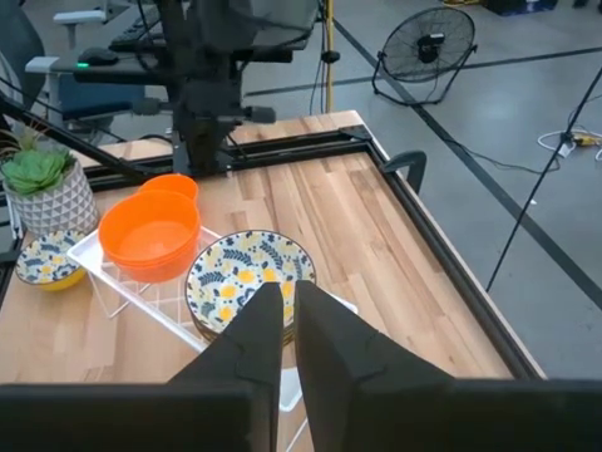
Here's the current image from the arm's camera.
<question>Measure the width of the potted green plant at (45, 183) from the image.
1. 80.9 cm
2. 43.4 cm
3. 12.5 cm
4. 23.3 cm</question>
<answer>3. 12.5 cm</answer>
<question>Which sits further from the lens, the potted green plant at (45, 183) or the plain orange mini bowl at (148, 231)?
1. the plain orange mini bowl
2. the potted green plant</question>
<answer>2. the potted green plant</answer>
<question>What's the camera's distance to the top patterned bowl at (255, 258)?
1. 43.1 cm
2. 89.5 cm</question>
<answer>1. 43.1 cm</answer>
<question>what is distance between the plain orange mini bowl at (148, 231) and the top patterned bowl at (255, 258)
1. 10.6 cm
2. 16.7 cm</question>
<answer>2. 16.7 cm</answer>
